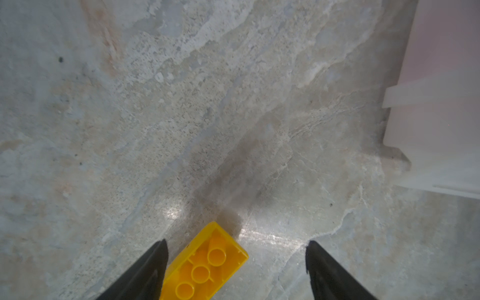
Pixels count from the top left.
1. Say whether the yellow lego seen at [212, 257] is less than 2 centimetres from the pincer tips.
No.
